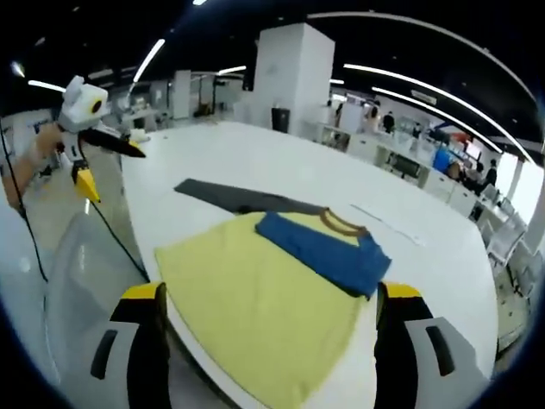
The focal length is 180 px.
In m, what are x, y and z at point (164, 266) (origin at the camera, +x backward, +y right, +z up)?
(-0.290, -0.206, -0.117)

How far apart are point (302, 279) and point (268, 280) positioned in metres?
0.062

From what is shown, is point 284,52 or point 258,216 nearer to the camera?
point 258,216

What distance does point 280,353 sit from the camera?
19.2 cm

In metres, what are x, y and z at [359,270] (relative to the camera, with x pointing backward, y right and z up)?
(-0.325, 0.177, -0.134)

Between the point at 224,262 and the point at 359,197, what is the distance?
1.695 feet

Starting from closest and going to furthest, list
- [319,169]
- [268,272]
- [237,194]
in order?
[268,272], [237,194], [319,169]

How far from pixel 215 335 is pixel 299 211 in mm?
367

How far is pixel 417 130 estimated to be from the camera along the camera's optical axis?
5.441 meters

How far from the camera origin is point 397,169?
2.632 metres

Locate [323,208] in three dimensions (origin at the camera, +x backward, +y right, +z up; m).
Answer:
(-0.516, 0.149, -0.011)

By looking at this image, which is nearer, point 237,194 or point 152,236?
point 152,236

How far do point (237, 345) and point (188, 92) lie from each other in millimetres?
7839

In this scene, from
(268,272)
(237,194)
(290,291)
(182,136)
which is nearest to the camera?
(290,291)

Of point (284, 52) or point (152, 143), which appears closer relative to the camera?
point (152, 143)

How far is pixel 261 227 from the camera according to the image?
0.415m

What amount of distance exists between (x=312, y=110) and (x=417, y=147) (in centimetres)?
171.7

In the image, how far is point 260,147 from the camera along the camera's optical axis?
3.281 ft

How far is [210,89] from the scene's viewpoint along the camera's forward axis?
6191 millimetres

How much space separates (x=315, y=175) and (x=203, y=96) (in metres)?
7.571

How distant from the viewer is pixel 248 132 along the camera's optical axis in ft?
4.384

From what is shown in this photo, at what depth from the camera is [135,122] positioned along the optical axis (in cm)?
403.7

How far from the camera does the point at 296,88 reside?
2446 mm
